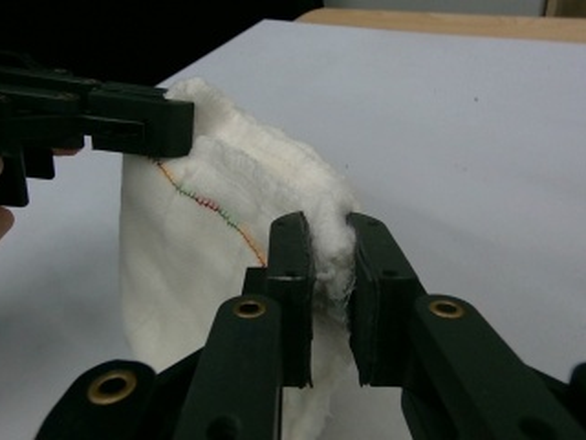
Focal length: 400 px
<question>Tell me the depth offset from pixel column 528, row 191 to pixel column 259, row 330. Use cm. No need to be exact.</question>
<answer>About -16cm.</answer>
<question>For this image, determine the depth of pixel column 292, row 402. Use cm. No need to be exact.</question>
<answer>About 11cm.</answer>
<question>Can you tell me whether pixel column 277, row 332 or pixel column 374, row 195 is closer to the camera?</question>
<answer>Pixel column 277, row 332.</answer>
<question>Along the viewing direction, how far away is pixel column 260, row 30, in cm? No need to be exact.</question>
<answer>About 54cm.</answer>
